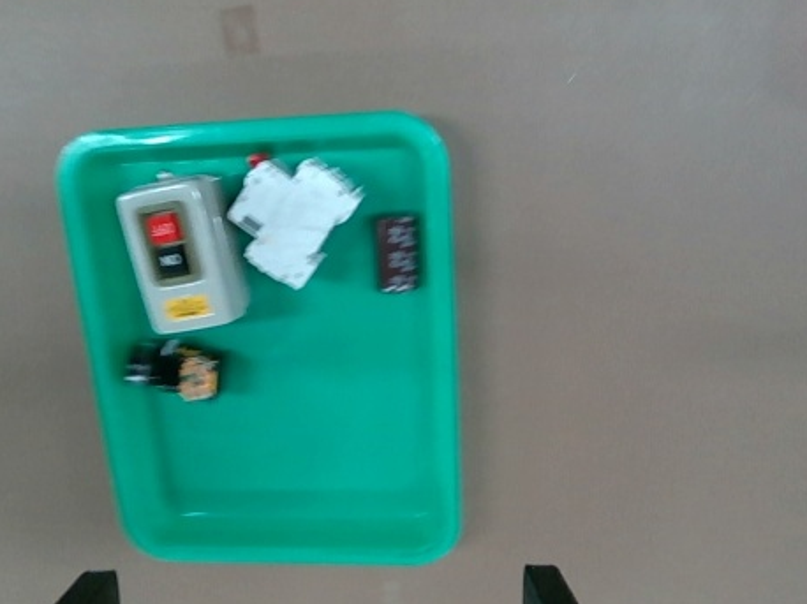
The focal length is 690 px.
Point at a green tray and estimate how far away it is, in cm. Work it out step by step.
Location: (321, 456)
Edge pixels: (251, 122), (270, 560)
Size in the image = √((270 - 251)² + (560 - 122)²) = 438 px
Real size ≈ 32.9 cm
Depth = focal length · real size / size in the image = 690 · 32.9 / 438 = 51.8 cm
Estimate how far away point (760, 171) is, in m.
0.435
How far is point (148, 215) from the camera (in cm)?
43.2
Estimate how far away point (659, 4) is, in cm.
41.1
